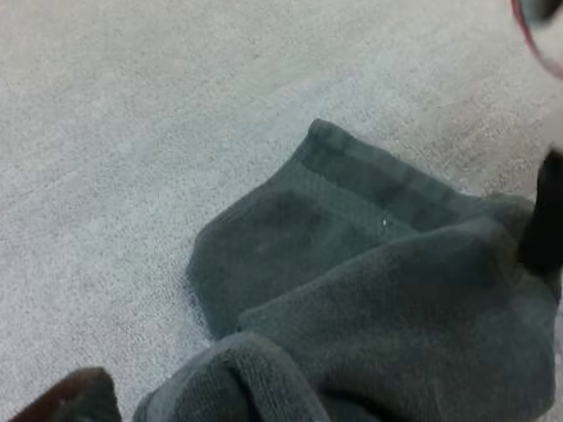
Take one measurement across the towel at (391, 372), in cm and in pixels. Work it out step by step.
True size ≈ 18.8 cm
Opposite edges: (201, 305), (530, 421)
Apparent size = sqrt((530 - 201)^2 + (421 - 305)^2) = 349 px
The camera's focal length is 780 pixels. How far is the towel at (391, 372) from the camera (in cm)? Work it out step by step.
Depth = focal length * true size / apparent size = 780 * 18.8 / 349 = 42.0 cm
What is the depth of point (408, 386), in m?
0.38
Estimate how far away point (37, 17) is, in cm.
58.3
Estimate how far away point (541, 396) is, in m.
0.41
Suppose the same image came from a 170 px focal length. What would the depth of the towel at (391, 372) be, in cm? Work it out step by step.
Depth = focal length * true size / apparent size = 170 * 18.8 / 349 = 9.2 cm
